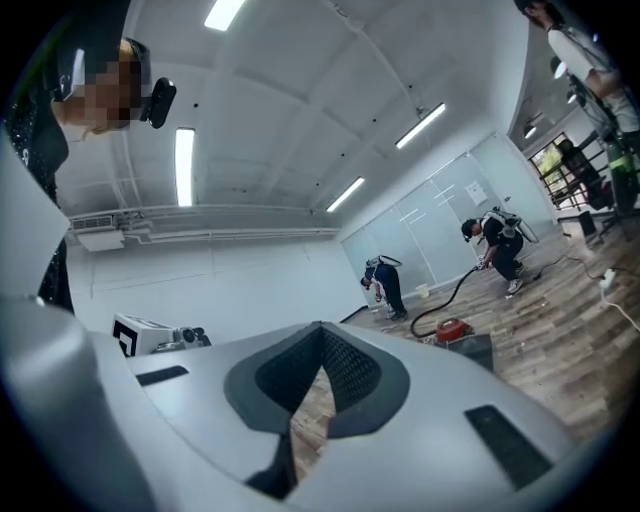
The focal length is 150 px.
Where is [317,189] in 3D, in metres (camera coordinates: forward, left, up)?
(4.374, 0.062, 1.999)

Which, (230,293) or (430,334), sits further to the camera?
(230,293)

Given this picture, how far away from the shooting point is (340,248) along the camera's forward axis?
5.569 m

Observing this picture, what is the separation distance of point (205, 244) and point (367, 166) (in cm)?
474.9

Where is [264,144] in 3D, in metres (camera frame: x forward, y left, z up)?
(2.518, 1.106, 2.210)

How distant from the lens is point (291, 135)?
2.516 metres

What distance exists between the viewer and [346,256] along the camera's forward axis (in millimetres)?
5498

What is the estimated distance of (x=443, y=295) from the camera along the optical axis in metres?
2.572

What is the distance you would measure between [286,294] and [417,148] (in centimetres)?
514.2

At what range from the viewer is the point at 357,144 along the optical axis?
3175 mm

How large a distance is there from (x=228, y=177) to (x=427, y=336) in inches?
179.33

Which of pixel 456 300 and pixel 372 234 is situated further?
pixel 372 234

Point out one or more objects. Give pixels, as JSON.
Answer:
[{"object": "vacuum", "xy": [456, 332]}]

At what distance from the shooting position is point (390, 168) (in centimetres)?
374.7

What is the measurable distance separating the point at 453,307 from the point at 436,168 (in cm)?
322.6

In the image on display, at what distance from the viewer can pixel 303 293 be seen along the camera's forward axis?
4.031m

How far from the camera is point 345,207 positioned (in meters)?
5.102

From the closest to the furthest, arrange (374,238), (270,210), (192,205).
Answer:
1. (192,205)
2. (270,210)
3. (374,238)
